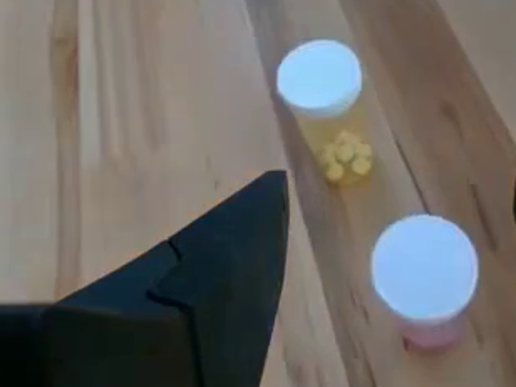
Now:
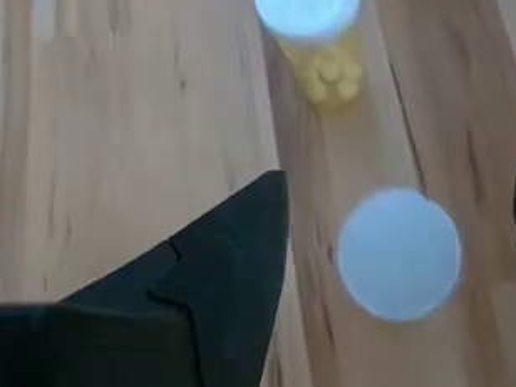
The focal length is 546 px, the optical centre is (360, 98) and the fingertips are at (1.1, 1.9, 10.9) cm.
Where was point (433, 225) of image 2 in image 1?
[448, 237]
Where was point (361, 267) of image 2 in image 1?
[391, 278]
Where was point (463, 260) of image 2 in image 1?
[484, 290]
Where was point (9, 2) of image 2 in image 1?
[60, 139]
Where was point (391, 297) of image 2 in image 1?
[421, 300]
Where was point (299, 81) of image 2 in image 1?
[317, 164]
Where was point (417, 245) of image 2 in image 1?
[438, 255]
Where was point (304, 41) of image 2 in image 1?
[320, 112]
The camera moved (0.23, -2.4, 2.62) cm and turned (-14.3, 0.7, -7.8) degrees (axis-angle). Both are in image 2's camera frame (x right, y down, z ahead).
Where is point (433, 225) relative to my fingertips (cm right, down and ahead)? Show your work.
Same point in image 1: (448, 237)
Lens distortion: small
Without the rotation = (448, 237) rotated by (14.3, -0.7, 7.8) degrees = (428, 108)
Disparity in y = 108 - 225 = -117 px
Pixels from centre = 108 - 98 = 10 px
Depth = (focal length · move down - pixels from centre · move ahead) / disparity = (546 · (-2.4) - 10 · 2.62) / (-117) = (-1310.4 - 26.2) / (-117) = -1336.6 / (-117) = 11.4 cm
Right of the camera = (x - centre x) · depth / focal length = (433 - 360) · 11.4 / 546 = 1.5 cm
Down from the camera = (y - centre y) · depth / focal length = (225 - 98) · 11.4 / 546 = 2.7 cm
Offset = (right, down, depth) - fingertips = (1.5, 2.7, 11.4) - (1.1, 1.9, 10.9) = (0.4, 0.8, 0.5) cm
Between the fingers? yes
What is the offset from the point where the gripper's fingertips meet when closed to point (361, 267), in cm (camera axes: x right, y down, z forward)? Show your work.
Same point in image 1: (391, 278)
Lens distortion: small
Without the rotation = (391, 278) rotated by (14.3, -0.7, 7.8) degrees = (368, 138)
Disparity in y = 138 - 267 = -129 px
Pixels from centre = 138 - 98 = 40 px
Depth = (focal length · move down - pixels from centre · move ahead) / disparity = (546 · (-2.4) - 40 · 2.62) / (-129) = (-1310.4 - 104.8) / (-129) = -1415.2 / (-129) = 11.0 cm
Right of the camera = (x - centre x) · depth / focal length = (361 - 360) · 11.0 / 546 = 0.0 cm
Down from the camera = (y - centre y) · depth / focal length = (267 - 98) · 11.0 / 546 = 3.4 cm
Offset = (right, down, depth) - fingertips = (0.0, 3.4, 11.0) - (1.1, 1.9, 10.9) = (-1.1, 1.5, 0.1) cm
Between the fingers? maybe
